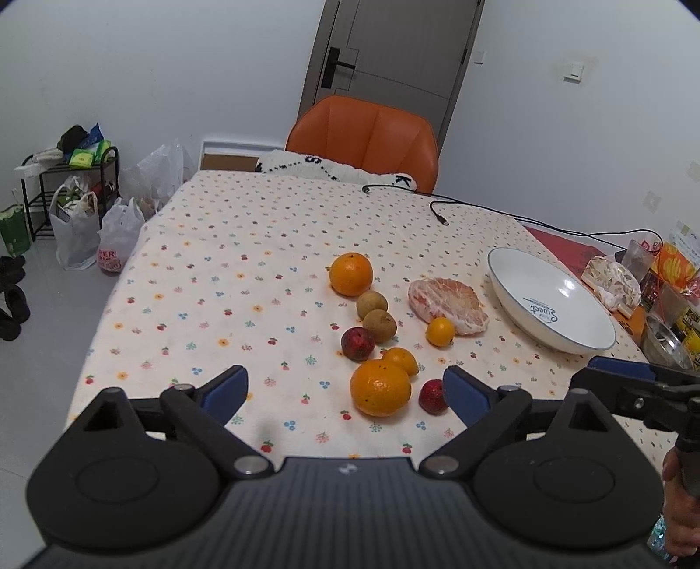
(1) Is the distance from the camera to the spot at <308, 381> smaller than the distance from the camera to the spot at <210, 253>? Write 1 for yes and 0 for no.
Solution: 1
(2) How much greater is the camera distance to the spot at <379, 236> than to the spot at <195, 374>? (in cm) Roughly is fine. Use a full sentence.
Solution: The camera's distance to the spot at <379, 236> is greater than its distance to the spot at <195, 374> by 24 cm.
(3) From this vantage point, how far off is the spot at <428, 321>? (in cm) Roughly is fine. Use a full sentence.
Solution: From where the picture was taken, the spot at <428, 321> is about 30 cm away.
